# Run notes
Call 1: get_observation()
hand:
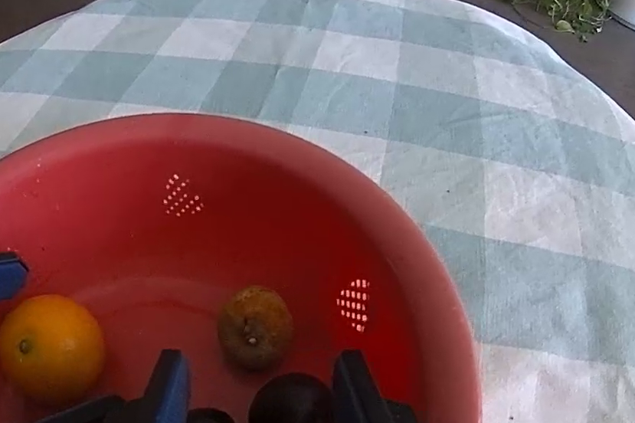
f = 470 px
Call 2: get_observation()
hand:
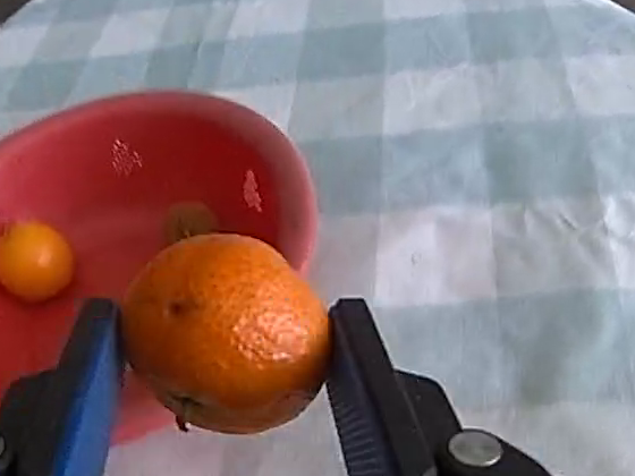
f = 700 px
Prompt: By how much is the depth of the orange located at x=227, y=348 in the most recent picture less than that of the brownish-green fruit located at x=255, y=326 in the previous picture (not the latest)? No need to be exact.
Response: 5 cm

